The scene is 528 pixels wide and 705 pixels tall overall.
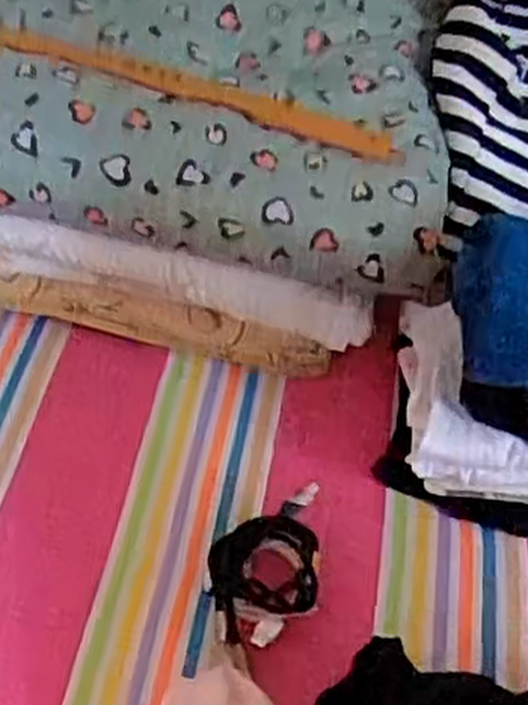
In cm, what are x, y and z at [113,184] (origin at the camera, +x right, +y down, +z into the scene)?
(-12.0, -13.3, 73.4)

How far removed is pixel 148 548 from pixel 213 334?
233 mm

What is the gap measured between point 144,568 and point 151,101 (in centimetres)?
37.7

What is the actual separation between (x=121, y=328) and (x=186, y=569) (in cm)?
26.0

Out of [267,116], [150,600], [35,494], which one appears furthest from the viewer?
[35,494]

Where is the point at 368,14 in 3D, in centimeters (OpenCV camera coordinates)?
(9.6, -31.2, 86.9)

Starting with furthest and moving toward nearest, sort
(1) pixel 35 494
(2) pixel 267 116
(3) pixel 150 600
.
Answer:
(1) pixel 35 494, (2) pixel 267 116, (3) pixel 150 600

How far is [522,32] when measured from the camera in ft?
3.029

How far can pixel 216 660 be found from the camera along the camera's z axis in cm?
66.0

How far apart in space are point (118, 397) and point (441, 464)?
0.330m

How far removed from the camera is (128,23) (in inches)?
31.77

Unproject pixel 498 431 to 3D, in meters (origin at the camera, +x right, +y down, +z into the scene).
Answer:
(0.177, 0.060, 0.701)

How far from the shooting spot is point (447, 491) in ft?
2.479

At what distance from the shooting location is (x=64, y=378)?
875mm

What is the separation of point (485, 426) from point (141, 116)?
1.196 ft

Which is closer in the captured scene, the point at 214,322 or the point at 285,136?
the point at 285,136

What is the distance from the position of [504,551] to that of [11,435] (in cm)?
46.7

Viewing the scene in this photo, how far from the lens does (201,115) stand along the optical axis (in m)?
0.760

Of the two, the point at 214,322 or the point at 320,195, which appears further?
the point at 214,322

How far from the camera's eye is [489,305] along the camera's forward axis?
708mm

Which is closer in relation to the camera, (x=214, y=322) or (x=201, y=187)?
(x=201, y=187)

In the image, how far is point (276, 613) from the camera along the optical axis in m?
0.681

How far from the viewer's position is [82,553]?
0.901 metres
